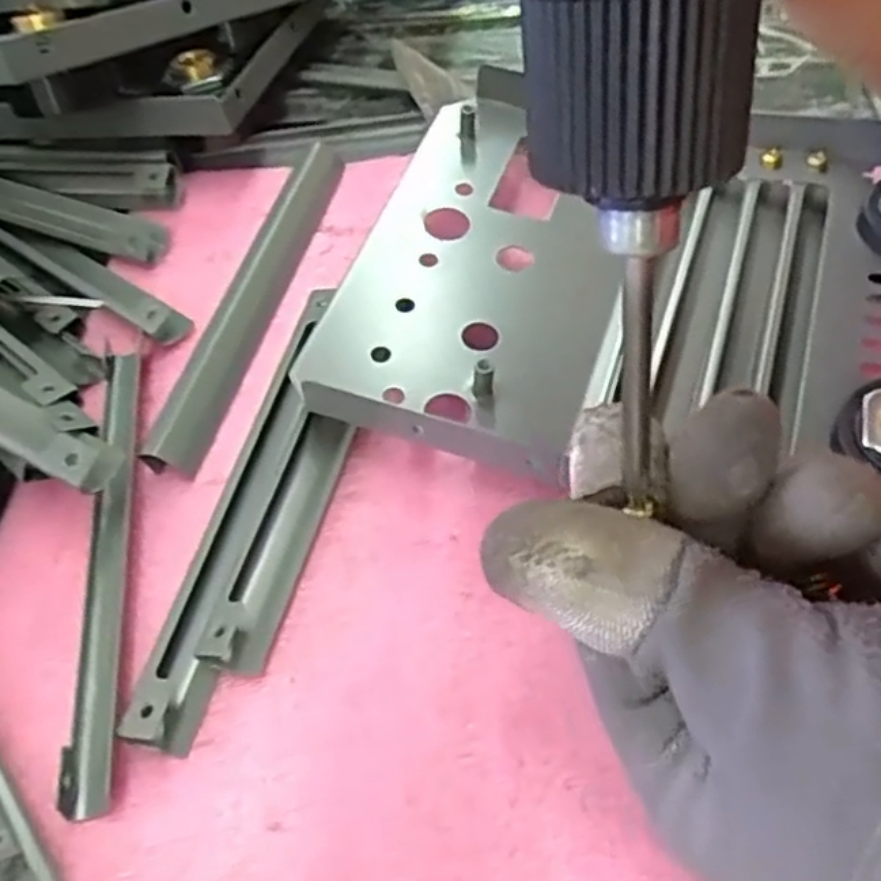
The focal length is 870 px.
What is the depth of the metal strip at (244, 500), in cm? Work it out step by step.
Edges: (332, 292), (130, 744)
True size ≈ 13.9 cm
Apparent size = √((332 − 130)² + (744 − 292)²) = 495 px
Depth = focal length × true size ÷ apparent size = 870 × 13.9 ÷ 495 = 24.4 cm
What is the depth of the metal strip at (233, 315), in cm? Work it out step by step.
Edges: (334, 150), (159, 471)
True size ≈ 12.4 cm
Apparent size = √((334 − 159)² + (471 − 150)²) = 366 px
Depth = focal length × true size ÷ apparent size = 870 × 12.4 ÷ 366 = 29.5 cm
